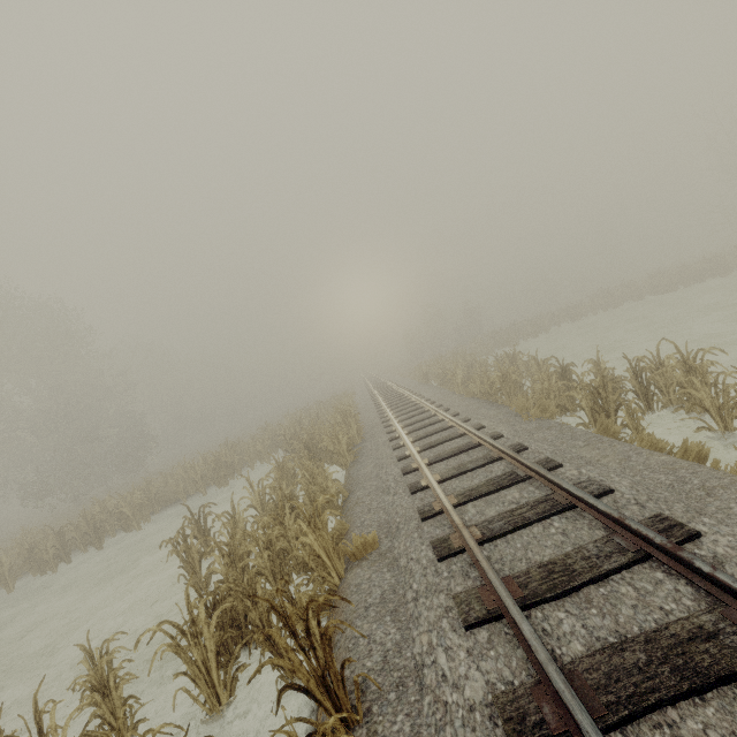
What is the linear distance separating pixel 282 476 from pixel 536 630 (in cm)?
1008

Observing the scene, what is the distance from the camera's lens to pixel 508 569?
419 cm

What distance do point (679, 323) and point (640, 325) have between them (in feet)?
11.3

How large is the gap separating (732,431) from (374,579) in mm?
6745

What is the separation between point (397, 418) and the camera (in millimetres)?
15594

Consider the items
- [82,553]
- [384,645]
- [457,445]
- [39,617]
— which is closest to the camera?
[384,645]

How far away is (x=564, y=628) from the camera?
3205mm

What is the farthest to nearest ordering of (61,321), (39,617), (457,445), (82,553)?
(61,321) → (82,553) → (39,617) → (457,445)

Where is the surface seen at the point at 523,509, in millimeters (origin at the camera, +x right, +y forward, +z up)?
(2164, 5148, -1971)

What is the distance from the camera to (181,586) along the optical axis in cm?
952

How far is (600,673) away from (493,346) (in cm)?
3185

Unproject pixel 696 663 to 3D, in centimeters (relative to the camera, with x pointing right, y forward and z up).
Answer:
(223, 251, -201)

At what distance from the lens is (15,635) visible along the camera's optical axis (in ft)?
33.9

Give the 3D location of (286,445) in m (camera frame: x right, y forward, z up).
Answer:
(-4.02, 18.00, -3.74)

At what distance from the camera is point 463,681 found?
3.09 meters

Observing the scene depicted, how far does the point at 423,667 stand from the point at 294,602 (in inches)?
98.3

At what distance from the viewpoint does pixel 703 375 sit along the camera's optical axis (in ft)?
21.7

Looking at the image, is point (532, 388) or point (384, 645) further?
point (532, 388)

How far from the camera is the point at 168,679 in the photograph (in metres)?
6.14

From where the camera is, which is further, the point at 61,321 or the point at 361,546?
the point at 61,321

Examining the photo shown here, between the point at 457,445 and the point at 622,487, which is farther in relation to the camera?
the point at 457,445
